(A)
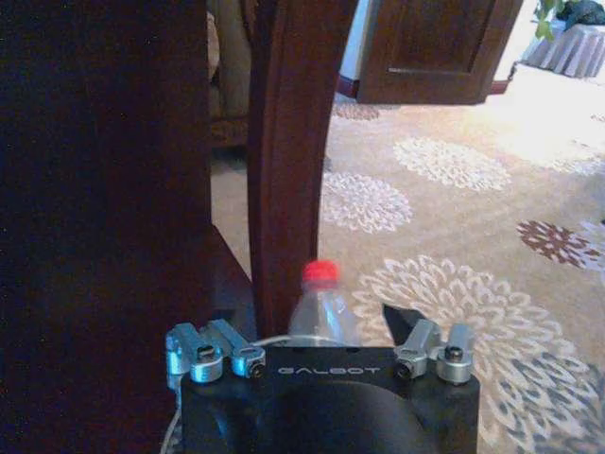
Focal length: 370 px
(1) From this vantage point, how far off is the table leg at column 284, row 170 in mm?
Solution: The z-distance from the camera to the table leg at column 284, row 170 is 346 millimetres.
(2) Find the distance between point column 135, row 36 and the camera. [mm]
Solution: Point column 135, row 36 is at a depth of 533 millimetres.
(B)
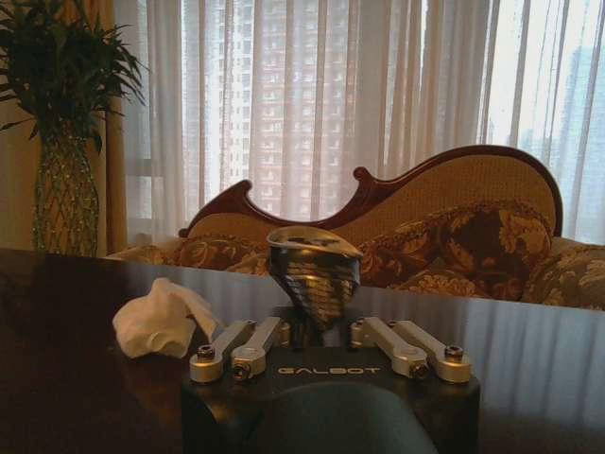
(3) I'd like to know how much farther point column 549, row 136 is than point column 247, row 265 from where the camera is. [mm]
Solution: The distance from the camera to point column 549, row 136 exceeds that to point column 247, row 265 by 480 millimetres.
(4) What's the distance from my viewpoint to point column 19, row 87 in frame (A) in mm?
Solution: Relative to the camera, point column 19, row 87 in frame (A) sits at a depth of 500 millimetres.
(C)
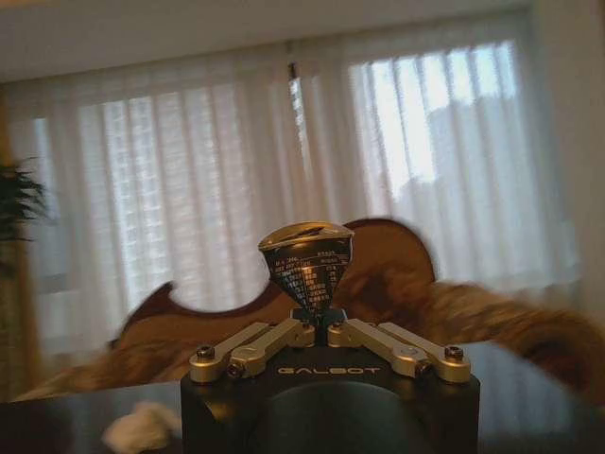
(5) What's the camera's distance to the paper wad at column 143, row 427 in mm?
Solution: From where the picture was taken, the paper wad at column 143, row 427 is about 413 millimetres away.
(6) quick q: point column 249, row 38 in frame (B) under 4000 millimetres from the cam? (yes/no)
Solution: Yes
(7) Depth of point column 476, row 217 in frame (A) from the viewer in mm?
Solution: Seen from the camera, point column 476, row 217 in frame (A) lies at a depth of 1117 millimetres.
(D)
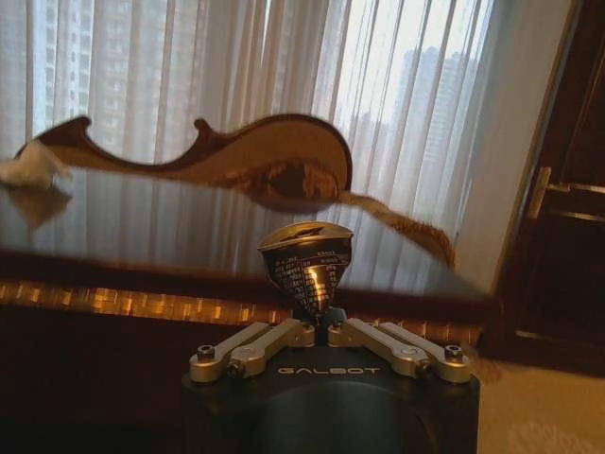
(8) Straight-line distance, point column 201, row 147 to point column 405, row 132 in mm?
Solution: The real-world distance between point column 201, row 147 and point column 405, row 132 is approximately 1395 millimetres.
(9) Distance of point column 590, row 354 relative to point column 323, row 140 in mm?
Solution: The distance from point column 323, row 140 to point column 590, row 354 is 1694 millimetres.
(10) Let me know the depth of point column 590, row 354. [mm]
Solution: Measured from the camera, point column 590, row 354 is 1811 millimetres away.
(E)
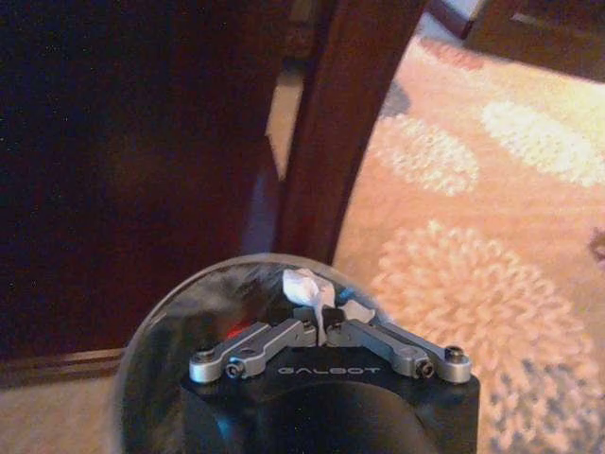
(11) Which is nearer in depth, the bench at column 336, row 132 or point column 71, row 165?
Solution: Of the bench at column 336, row 132 and point column 71, row 165, the camera is closer to the bench at column 336, row 132.
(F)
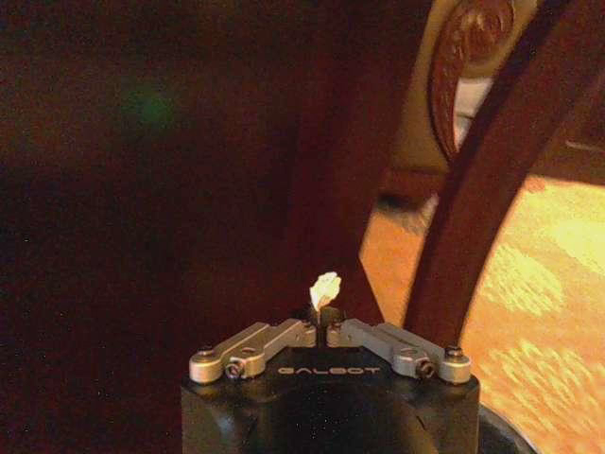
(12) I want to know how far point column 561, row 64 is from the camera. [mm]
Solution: Looking through the camera, point column 561, row 64 is about 302 millimetres away.
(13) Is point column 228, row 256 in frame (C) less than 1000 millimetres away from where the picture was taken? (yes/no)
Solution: No
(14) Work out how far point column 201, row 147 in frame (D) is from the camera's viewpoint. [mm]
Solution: From the look of it, point column 201, row 147 in frame (D) is 1829 millimetres from the camera.
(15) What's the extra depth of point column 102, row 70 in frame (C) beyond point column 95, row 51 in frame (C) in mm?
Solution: Along the optical axis, point column 102, row 70 in frame (C) is offset behind point column 95, row 51 in frame (C) by 424 millimetres.
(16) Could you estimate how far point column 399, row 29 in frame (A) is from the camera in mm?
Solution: The estimated depth of point column 399, row 29 in frame (A) from the camera is 1704 millimetres.
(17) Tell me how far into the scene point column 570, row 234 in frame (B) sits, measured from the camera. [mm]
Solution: Relative to the camera, point column 570, row 234 in frame (B) sits at a depth of 1919 millimetres.
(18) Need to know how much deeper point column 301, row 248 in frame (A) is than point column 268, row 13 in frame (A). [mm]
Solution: Subtracting the depth of point column 268, row 13 in frame (A) from that of point column 301, row 248 in frame (A) gives 132 millimetres.
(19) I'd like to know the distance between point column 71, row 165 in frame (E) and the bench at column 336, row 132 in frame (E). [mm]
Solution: The distance from point column 71, row 165 in frame (E) to the bench at column 336, row 132 in frame (E) is 484 millimetres.
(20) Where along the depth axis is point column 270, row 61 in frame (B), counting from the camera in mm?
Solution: From the look of it, point column 270, row 61 in frame (B) is 2201 millimetres from the camera.
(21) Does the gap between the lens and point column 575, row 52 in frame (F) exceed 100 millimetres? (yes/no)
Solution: Yes
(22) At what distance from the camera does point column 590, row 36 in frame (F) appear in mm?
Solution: From the lens, point column 590, row 36 in frame (F) is about 289 millimetres away.
